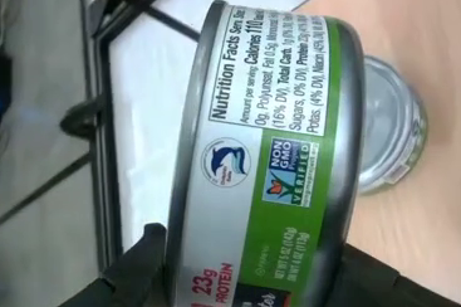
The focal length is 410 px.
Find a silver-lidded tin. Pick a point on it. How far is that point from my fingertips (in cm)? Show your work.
Where the fingertips would meet: at (232, 246), depth ~ 11.0 cm
Silver-lidded tin: at (270, 131), depth ~ 7.8 cm
Forward = object depth - fingertip depth = 7.8 - 11.0 = -3.2 cm
Right of the fingertips ~ 0.4 cm
Down from the fingertips ~ -2.7 cm
Distance = sqrt(forward**2 + right**2 + down**2) = sqrt((-3.2)**2 + 0.4**2 + (-2.7)**2) = 4.2 cm
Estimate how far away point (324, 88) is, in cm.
7.9
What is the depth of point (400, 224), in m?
0.243
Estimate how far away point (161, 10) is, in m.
0.544
